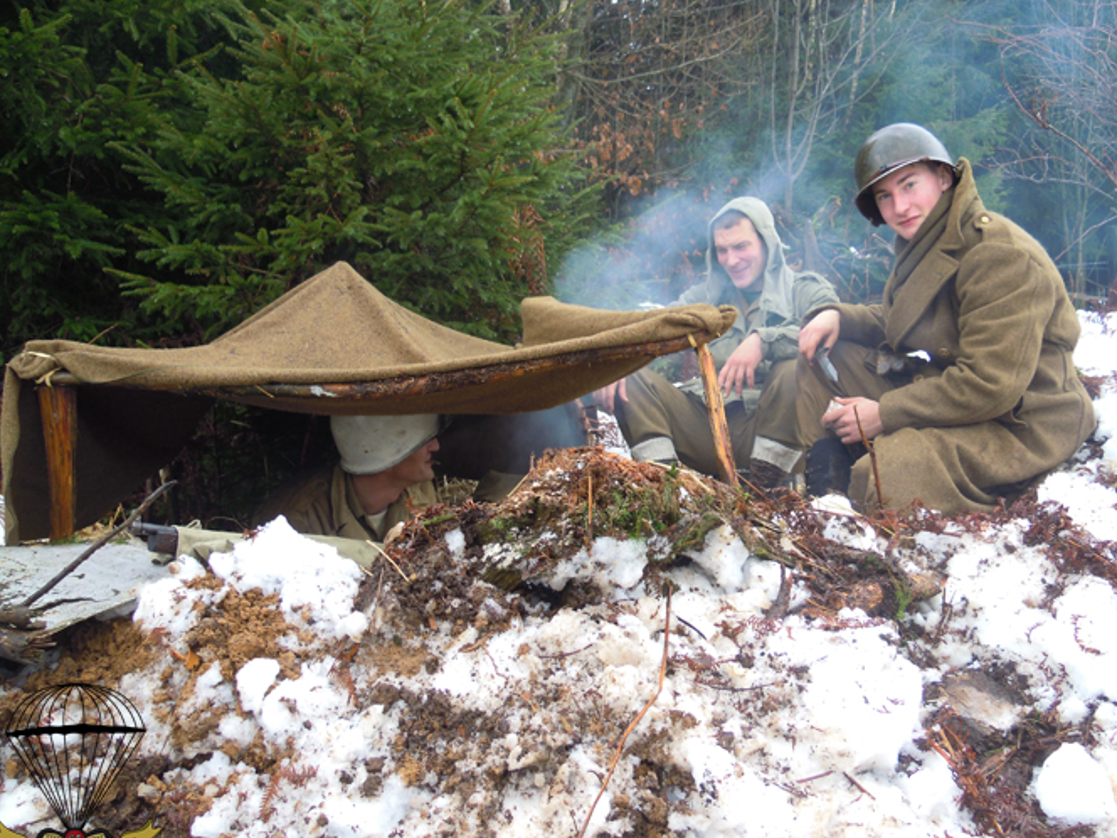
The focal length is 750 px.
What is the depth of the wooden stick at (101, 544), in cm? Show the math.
Opposite edges: (24, 607), (174, 481)
True size ≈ 44.2 cm
Size in the image = √((174 − 24)² + (607 − 481)²) = 196 px
Depth = focal length × true size ÷ size in the image = 750 × 44.2 ÷ 196 = 169.1 cm
